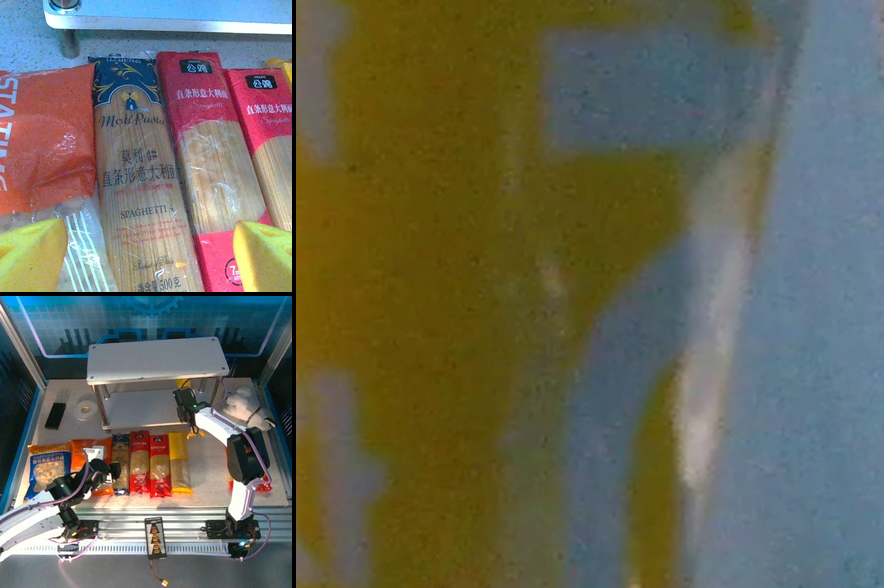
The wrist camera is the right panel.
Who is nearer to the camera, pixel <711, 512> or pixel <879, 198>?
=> Pixel <711, 512>, I think.
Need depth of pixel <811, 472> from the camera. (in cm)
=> Close to 17 cm.
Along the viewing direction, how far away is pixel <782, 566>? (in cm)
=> Approximately 16 cm.
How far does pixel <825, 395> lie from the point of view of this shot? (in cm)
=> About 17 cm from the camera.
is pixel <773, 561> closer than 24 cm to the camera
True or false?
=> true
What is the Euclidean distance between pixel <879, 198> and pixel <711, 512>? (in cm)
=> About 6 cm apart.
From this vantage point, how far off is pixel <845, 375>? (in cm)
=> The depth is 18 cm.
